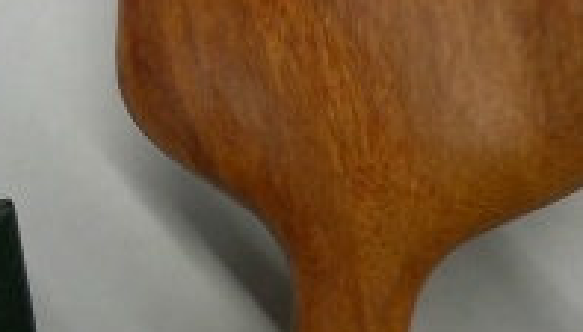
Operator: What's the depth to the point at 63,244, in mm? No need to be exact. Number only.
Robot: 124
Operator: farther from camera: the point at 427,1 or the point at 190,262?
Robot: point at 190,262
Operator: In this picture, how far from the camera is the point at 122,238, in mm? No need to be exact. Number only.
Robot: 124
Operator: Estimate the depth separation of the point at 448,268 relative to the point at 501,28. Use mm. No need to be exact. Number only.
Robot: 29
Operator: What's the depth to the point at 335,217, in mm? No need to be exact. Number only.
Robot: 91
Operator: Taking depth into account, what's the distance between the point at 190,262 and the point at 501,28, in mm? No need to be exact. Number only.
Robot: 68
